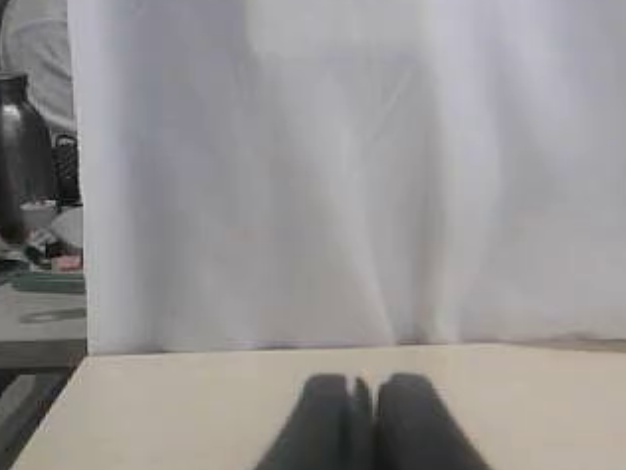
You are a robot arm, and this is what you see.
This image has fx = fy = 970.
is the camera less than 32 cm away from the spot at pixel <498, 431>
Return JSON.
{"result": false}
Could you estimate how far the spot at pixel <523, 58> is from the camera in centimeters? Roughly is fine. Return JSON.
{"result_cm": 64}
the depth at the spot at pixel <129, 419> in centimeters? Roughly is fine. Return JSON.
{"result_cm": 65}
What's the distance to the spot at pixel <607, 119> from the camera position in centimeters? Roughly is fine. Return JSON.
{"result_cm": 65}
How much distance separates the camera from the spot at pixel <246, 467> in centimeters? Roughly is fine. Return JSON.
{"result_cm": 58}
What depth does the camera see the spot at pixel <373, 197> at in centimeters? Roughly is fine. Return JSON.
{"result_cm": 68}
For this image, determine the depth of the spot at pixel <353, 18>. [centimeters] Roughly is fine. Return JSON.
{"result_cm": 64}
